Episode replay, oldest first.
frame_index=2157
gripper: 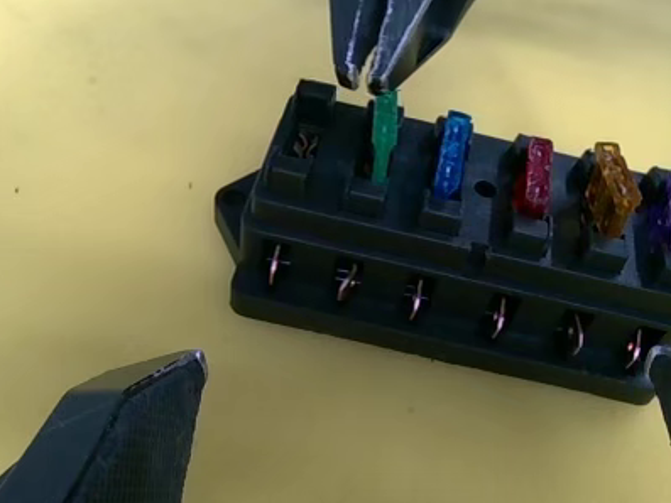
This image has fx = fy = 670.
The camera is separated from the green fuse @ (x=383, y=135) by 13.0 cm.
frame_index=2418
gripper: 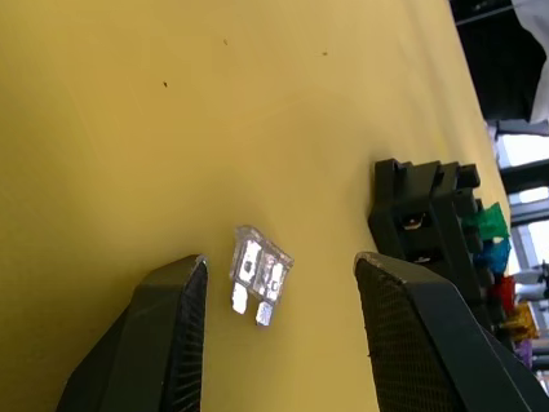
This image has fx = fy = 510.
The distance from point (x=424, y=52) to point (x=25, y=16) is 32.7 cm.
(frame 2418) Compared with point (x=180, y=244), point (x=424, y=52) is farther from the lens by 26.5 cm.
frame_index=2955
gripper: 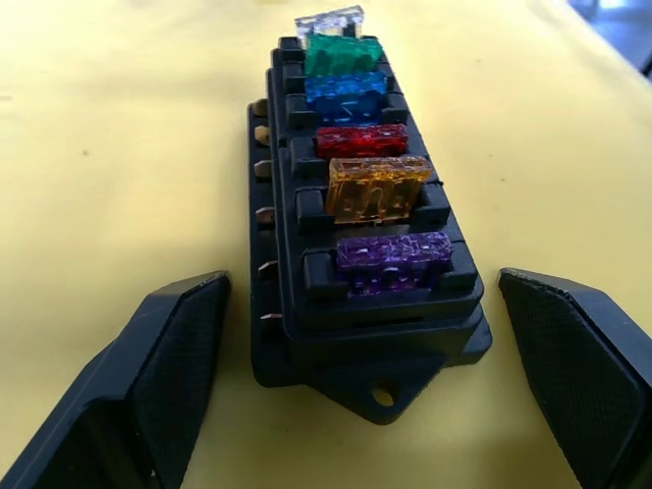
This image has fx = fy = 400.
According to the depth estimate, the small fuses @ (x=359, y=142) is 9.7 cm from the camera.
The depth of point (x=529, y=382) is 9.2 cm.
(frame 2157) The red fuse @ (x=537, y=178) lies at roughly 12.9 cm from the camera.
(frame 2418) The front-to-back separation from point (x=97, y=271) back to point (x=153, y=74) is 2.2 cm.
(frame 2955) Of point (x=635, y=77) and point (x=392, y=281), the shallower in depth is point (x=392, y=281).
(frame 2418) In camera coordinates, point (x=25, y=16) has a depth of 7.8 cm.
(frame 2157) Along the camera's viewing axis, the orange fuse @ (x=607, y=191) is 12.7 cm out.
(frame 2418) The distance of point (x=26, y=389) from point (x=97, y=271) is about 2.0 cm.
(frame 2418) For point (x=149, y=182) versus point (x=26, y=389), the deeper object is point (x=149, y=182).
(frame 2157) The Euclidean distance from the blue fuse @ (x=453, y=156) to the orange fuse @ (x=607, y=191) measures 3.0 cm.
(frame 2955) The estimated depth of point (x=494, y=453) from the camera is 8.3 cm.
